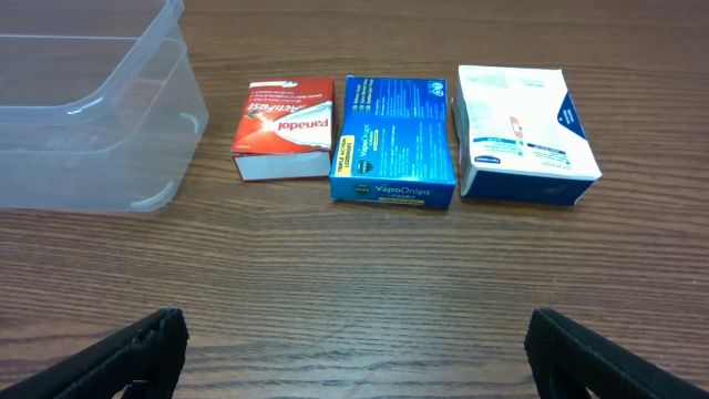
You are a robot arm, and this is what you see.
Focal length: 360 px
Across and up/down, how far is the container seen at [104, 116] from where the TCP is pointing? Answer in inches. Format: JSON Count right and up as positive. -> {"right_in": -5.0, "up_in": 1.3}
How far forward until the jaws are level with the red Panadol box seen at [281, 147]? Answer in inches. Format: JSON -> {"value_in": 6.7}
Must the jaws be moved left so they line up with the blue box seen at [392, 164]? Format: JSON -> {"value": false}
